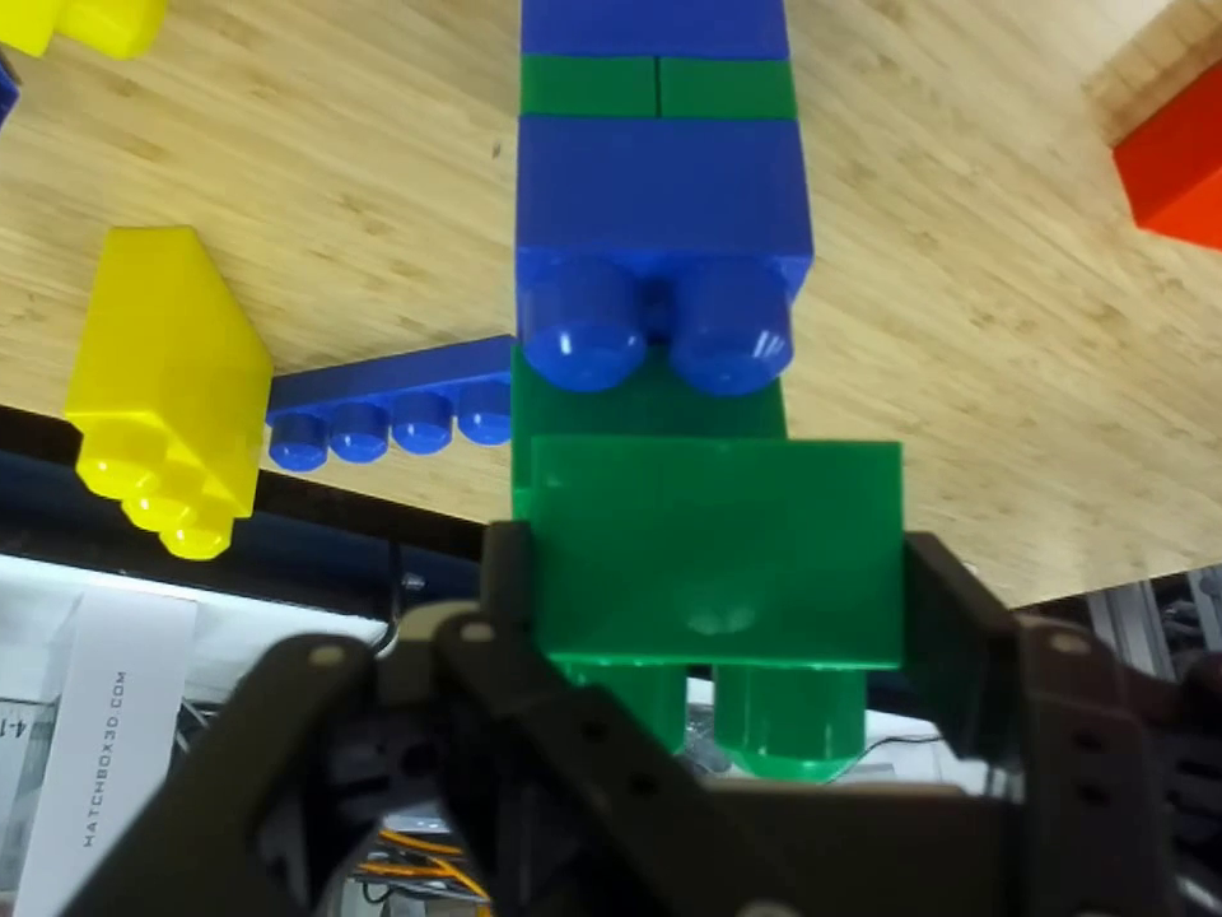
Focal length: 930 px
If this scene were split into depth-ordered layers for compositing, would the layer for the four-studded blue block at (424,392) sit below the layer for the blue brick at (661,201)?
Yes.

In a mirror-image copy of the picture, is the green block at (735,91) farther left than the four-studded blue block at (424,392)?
Yes.

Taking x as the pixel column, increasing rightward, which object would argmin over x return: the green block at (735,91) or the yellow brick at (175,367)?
The yellow brick.

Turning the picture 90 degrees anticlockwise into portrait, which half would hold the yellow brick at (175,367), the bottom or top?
Bottom.

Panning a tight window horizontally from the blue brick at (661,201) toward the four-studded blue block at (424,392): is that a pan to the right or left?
Left.

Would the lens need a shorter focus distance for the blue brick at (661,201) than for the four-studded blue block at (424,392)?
Yes.

